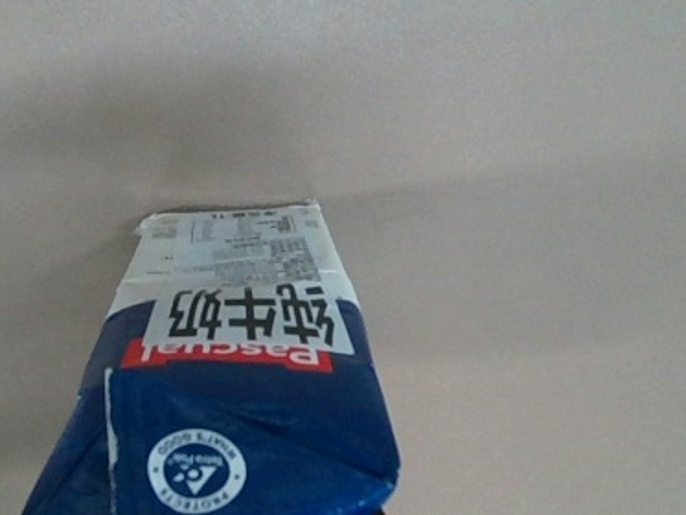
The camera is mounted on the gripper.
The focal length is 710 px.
Q1. Would the point at (39, 398) be more than 20 centimetres from the camera in this shot?
A1. Yes

Q2. Measure the point at (683, 41) to the point at (394, 118), straight line.
A2. ~11.9 centimetres

Q3. Compute the depth of the point at (354, 113) in camera coordinates.
A3. ~28.7 centimetres

Q4. Quick one: depth of the point at (102, 241)?
A4. ~28.8 centimetres

Q5. If you stretched a string from the point at (468, 335) straight to the point at (102, 241), how long would it be?
A5. ~16.6 centimetres

Q6. Range to the point at (394, 118)?
A6. ~29.0 centimetres

